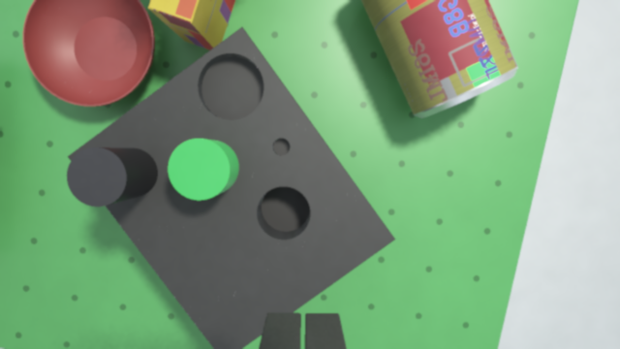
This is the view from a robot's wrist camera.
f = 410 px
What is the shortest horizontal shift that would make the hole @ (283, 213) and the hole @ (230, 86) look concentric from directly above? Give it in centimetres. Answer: 8.7
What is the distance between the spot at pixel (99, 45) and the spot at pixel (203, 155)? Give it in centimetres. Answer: 16.5
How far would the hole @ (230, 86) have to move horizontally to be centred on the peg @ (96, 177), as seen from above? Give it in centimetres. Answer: 8.3
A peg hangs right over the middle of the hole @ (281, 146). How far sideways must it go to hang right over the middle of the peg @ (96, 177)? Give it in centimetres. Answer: 9.6
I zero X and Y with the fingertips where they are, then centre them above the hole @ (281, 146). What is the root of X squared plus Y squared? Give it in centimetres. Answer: 5.5
